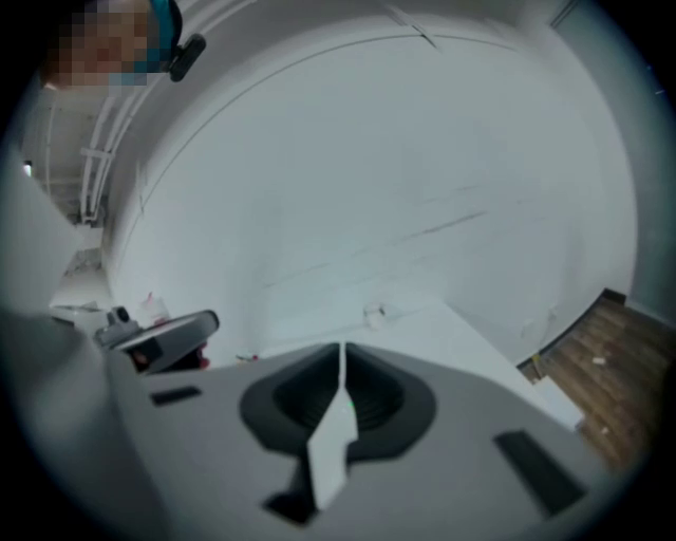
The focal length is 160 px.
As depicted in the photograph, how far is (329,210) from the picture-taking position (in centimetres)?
59.2

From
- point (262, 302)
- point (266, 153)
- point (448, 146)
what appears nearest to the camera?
point (448, 146)

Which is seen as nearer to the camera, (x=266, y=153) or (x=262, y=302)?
(x=266, y=153)

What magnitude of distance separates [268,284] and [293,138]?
64.6 cm

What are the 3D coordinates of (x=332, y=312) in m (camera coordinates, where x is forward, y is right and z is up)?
(0.671, -0.036, -0.201)

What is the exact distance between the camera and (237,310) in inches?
30.19

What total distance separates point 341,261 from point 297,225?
230 millimetres

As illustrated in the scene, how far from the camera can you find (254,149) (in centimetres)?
57.6

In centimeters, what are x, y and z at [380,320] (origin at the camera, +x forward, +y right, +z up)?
(58.3, 15.4, -21.0)

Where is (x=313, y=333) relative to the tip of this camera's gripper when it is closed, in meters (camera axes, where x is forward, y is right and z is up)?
(0.602, -0.121, -0.264)

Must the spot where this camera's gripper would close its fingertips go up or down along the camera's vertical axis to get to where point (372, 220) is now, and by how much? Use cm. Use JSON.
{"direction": "up", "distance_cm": 22.2}

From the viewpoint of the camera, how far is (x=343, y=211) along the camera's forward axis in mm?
585

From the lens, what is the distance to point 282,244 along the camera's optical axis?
64.8cm

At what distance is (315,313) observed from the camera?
2.252 feet

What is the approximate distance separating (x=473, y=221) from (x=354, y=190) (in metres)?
0.486

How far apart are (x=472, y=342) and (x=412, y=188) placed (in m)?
0.540

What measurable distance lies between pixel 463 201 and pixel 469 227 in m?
0.106

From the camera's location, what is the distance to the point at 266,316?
0.737 meters

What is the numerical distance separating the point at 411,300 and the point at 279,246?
0.591 meters

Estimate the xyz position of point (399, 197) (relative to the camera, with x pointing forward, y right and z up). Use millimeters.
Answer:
(543, 218, 253)

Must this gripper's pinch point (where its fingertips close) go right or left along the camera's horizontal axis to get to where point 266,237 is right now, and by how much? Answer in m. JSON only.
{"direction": "left", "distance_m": 0.313}

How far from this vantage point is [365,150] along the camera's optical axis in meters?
0.523

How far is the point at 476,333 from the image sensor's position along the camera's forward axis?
14.09 inches

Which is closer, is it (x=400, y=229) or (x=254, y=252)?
(x=400, y=229)

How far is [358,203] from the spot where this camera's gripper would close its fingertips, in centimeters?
55.0

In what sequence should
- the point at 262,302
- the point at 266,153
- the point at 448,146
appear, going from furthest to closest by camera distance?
the point at 262,302 → the point at 266,153 → the point at 448,146
